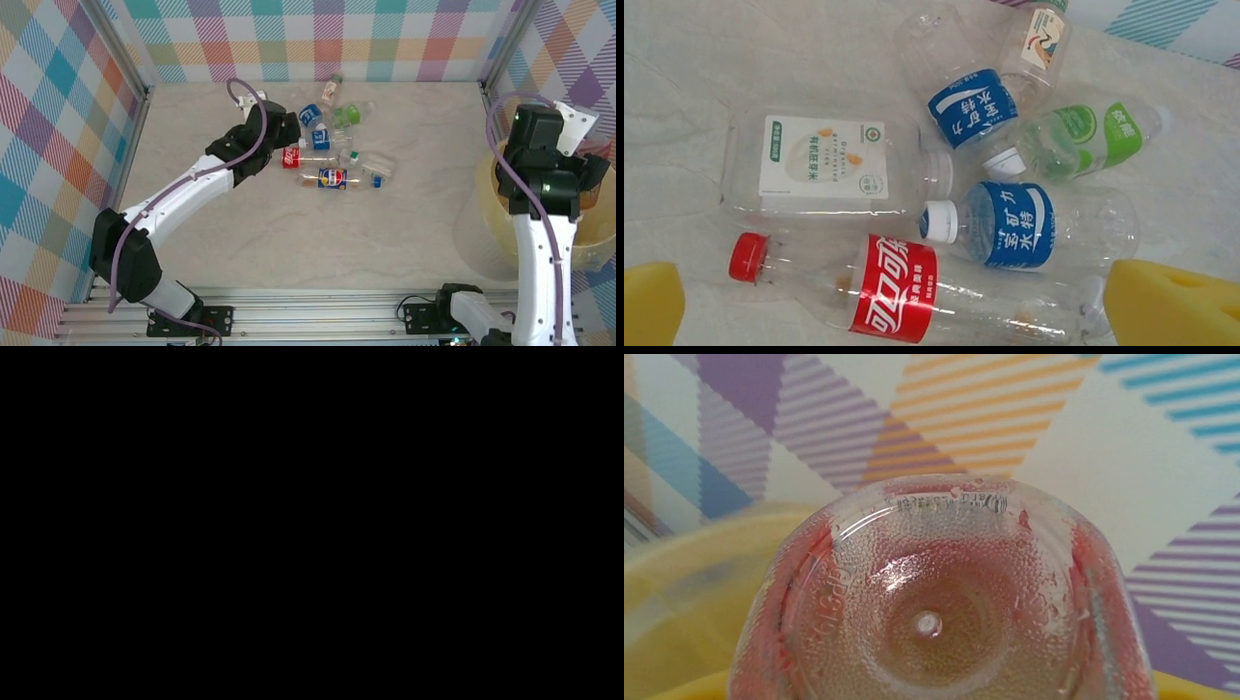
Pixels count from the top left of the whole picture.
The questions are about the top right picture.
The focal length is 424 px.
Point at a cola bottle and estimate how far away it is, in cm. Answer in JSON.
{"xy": [894, 301], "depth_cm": 24.9}
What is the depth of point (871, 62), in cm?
40.8
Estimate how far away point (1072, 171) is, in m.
0.344
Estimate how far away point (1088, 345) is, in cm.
31.7
